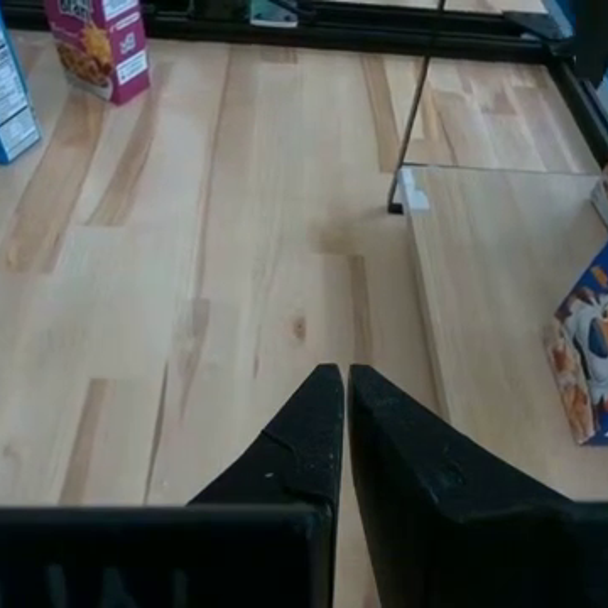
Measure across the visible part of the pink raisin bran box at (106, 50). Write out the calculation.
Physical span ≈ 8.0 cm
Opposite edges: (59, 55), (145, 46)
Span in pixels = √((145 - 59)² + (55 - 46)²) = 86 px
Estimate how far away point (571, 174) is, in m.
0.412
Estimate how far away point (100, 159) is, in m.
0.453
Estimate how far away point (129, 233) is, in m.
0.405
